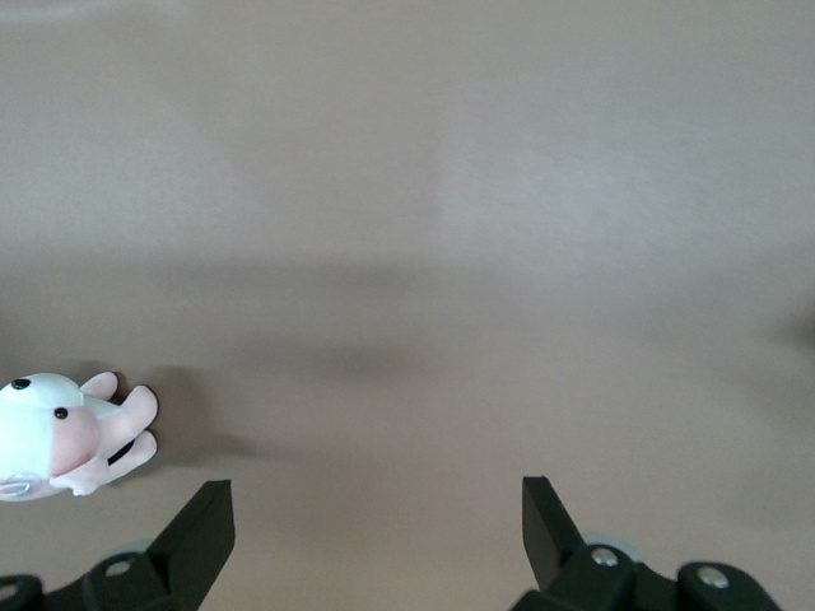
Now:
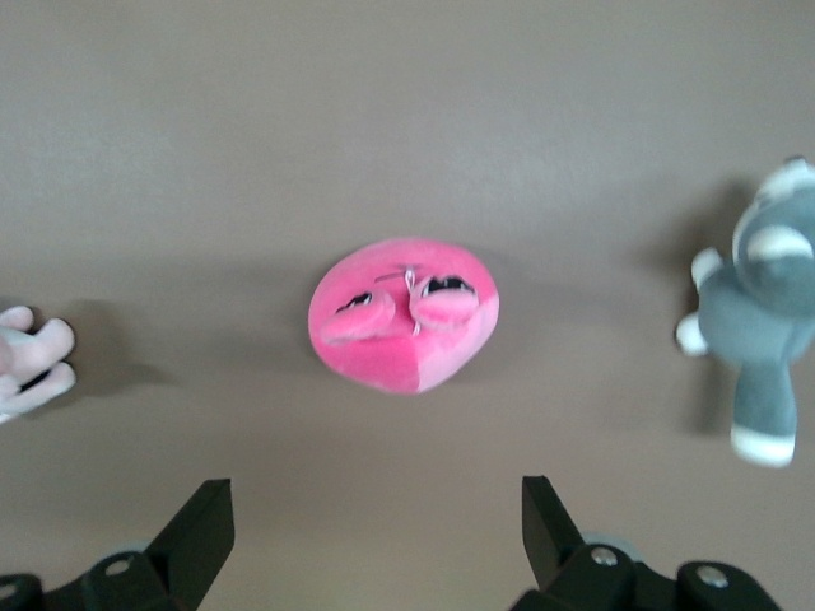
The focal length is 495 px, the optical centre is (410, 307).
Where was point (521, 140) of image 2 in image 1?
[647, 201]
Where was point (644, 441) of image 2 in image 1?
[788, 539]
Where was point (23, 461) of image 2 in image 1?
[102, 528]
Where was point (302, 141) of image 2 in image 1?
[403, 203]
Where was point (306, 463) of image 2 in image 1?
[396, 545]
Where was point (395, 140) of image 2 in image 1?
[505, 202]
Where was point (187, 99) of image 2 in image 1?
[282, 160]
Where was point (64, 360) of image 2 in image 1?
[147, 429]
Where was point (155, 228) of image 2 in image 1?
[244, 293]
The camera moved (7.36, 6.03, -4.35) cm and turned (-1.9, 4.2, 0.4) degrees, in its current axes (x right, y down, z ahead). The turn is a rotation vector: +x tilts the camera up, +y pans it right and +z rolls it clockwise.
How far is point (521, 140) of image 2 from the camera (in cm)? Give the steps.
Match in image 1: (647, 201)
Lens distortion: small
Corrected for the turn = (647, 201) rotated by (1.9, -4.2, -0.4) degrees = (605, 186)
Shift in x = 605 - 521 = 84 px
Pixels from centre = 605 - 410 = 195 px
Depth = (focal length * move right - pixels from centre * move ahead) / shift = (495 * 7.36 - 195 * (-4.35)) / 84 = (3643.2 - (-848.25)) / 84 = 4491.45 / 84 = 53.5 cm
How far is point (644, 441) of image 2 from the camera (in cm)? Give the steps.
Match in image 1: (788, 539)
Lens distortion: small
Corrected for the turn = (788, 539) rotated by (1.9, -4.2, -0.4) degrees = (730, 506)
Shift in x = 730 - 644 = 86 px
Pixels from centre = 730 - 410 = 320 px
Depth = (focal length * move right - pixels from centre * move ahead) / shift = (495 * 7.36 - 320 * (-4.35)) / 86 = (3643.2 - (-1392)) / 86 = 5035.2 / 86 = 58.5 cm
